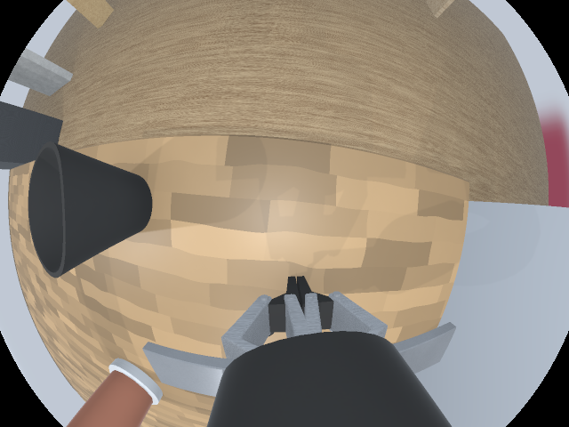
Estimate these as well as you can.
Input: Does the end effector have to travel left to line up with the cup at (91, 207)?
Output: Yes
